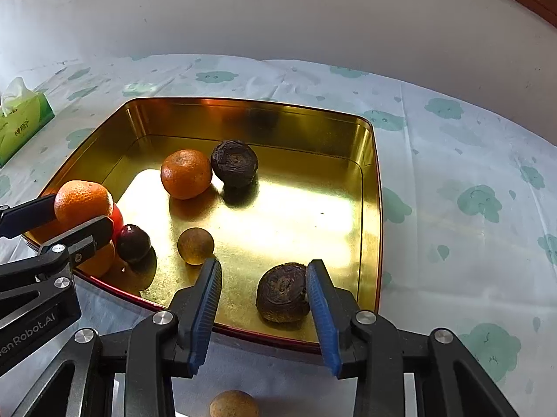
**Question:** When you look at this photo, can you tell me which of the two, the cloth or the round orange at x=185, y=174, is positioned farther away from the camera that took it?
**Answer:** The cloth

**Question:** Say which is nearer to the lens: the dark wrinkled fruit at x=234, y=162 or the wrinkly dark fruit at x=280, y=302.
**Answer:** The wrinkly dark fruit

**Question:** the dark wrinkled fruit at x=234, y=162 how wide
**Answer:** 3.9 cm

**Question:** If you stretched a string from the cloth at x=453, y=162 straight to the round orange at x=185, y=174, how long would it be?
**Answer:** 26.9 cm

